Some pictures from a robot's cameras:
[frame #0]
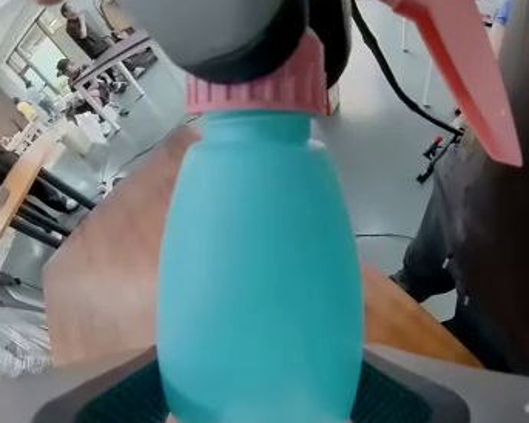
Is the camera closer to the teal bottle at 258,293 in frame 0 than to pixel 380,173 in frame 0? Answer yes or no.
Yes.

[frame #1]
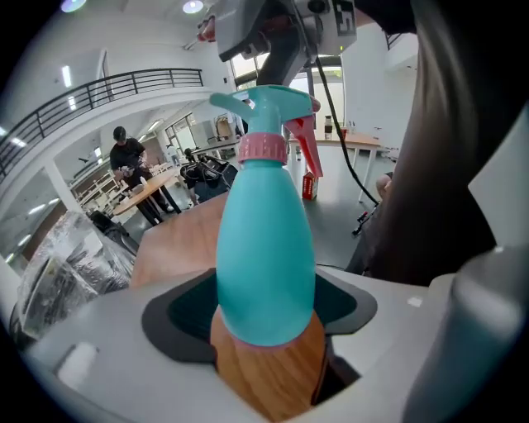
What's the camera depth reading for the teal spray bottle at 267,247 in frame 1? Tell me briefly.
The teal spray bottle at 267,247 in frame 1 sits about 0.08 m away.

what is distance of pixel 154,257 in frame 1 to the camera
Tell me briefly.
0.36 m, roughly.

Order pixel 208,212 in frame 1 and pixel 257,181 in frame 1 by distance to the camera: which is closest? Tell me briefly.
Closer: pixel 257,181 in frame 1

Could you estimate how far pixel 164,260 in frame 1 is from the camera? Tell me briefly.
It's roughly 0.34 m from the lens.

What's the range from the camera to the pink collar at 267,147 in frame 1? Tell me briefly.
It's 0.08 m away.

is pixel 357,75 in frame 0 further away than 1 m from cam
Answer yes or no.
Yes.

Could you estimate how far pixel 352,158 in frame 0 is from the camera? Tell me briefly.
That's 1.31 m.

